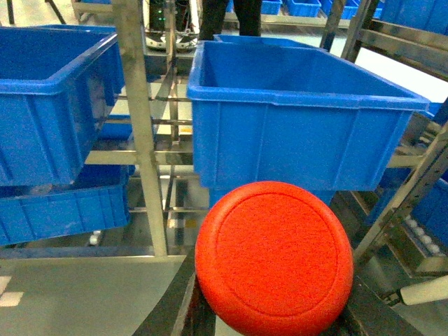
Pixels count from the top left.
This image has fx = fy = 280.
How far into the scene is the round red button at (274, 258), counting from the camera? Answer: 6.6 cm.
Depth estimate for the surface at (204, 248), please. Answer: 6.8 cm.
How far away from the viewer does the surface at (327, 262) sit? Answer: 6.7 cm.
